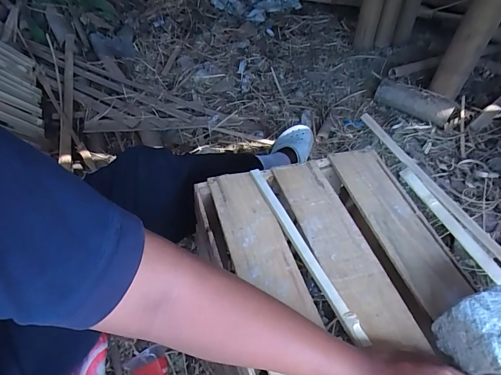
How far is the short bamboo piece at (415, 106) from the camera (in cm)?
123.2
